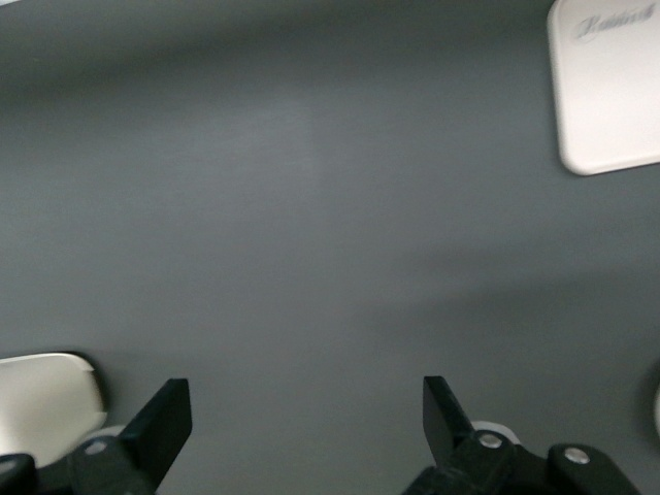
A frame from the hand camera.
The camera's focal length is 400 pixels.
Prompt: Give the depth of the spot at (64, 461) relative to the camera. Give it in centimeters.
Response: 10.6

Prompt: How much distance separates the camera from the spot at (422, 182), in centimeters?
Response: 52.9

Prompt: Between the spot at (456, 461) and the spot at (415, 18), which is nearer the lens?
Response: spot at (456, 461)

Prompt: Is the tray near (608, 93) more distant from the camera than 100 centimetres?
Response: No.

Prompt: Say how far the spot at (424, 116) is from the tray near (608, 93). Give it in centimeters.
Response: 22.4

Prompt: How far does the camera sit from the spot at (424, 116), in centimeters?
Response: 51.4

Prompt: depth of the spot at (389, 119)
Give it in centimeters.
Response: 51.8

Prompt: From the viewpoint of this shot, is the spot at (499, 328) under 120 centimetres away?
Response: Yes.

